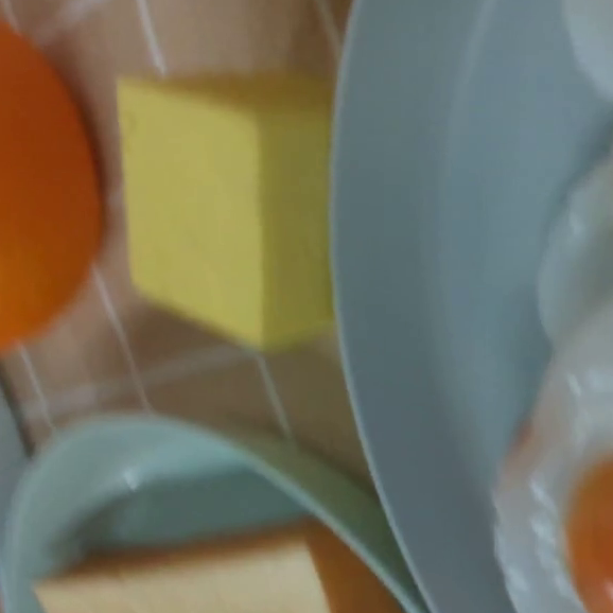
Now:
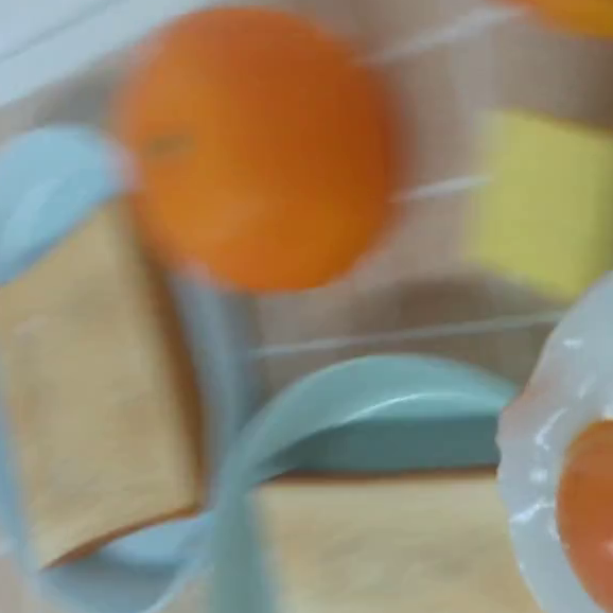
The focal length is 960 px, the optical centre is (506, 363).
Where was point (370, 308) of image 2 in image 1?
[116, 351]
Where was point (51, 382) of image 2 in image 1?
out of view
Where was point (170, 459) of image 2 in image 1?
out of view
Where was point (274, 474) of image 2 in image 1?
[51, 566]
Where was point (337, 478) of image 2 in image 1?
[112, 568]
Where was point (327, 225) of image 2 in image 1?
out of view
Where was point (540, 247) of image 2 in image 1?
[196, 272]
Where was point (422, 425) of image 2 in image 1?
[198, 486]
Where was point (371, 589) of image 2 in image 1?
out of view
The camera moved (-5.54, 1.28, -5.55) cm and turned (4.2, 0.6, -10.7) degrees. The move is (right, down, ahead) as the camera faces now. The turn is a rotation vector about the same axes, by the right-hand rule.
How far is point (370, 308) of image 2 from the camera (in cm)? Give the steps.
Match in image 1: (116, 351)
Lens distortion: small
Corrected for the turn = (116, 351) rotated by (-4.2, -0.6, 10.7) degrees = (107, 348)
Disparity in x = 107 - 370 = -263 px
Pixels from centre = 107 - 506 = -399 px
Depth = (focal length * move right - pixels from centre * move ahead) / disparity = (960 * (-5.54) - (-399) * (-5.55)) / (-263) = (-5318.4 - 2214.45) / (-263) = -7532.85 / (-263) = 28.6 cm
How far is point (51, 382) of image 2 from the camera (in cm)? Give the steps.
Match in image 1: out of view, so can't triangulate
Depth by eye ~ 36.9 cm
